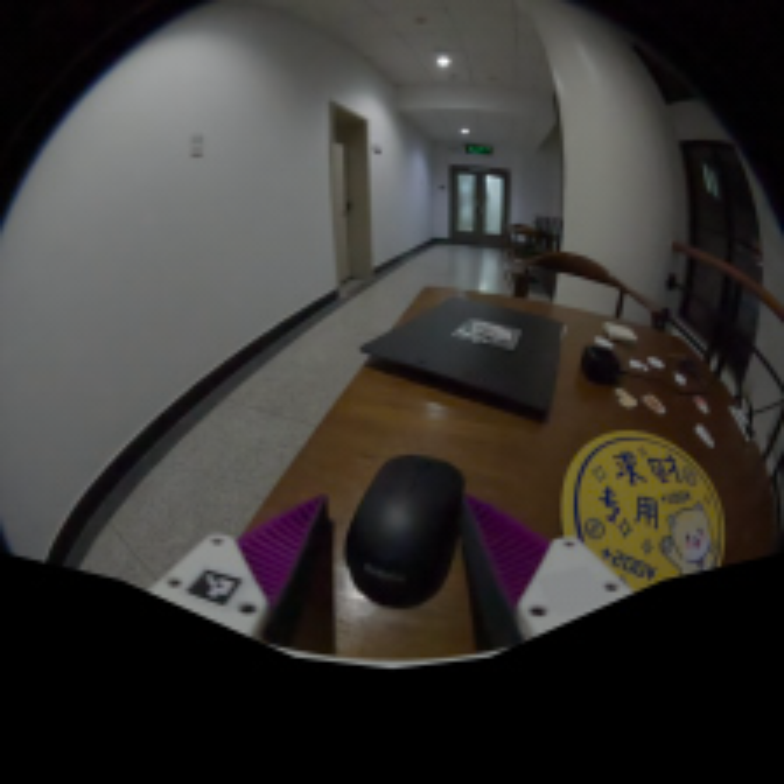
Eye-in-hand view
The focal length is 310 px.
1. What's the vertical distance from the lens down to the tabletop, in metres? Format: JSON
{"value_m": 0.183}
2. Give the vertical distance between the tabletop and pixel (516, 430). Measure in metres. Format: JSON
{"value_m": 0.000}
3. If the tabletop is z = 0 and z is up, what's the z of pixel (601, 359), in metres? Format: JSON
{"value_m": 0.031}
